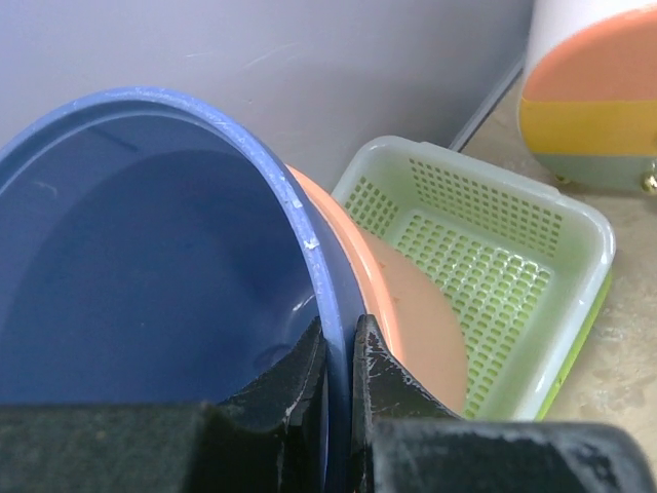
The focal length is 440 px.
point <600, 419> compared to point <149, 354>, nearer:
Point <149, 354>
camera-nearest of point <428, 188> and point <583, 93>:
Point <583, 93>
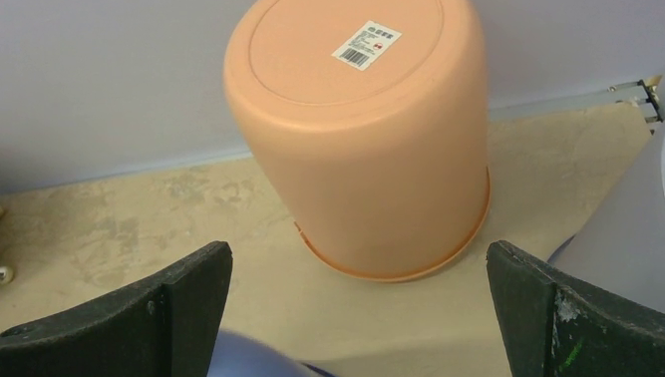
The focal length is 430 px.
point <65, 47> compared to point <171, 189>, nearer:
Point <65, 47>
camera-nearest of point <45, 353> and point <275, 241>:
Point <45, 353>
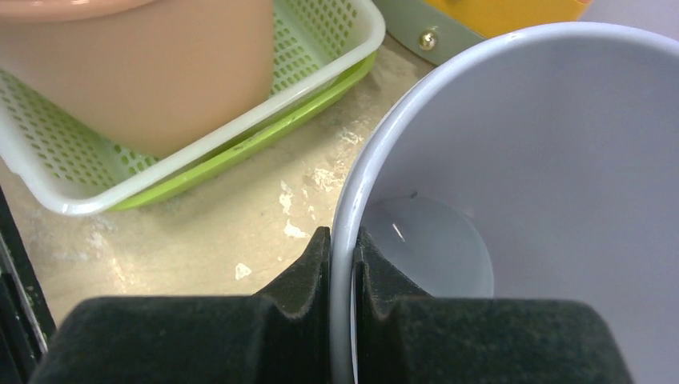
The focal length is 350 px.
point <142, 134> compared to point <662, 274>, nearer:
Point <662, 274>
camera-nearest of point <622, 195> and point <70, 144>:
Point <622, 195>
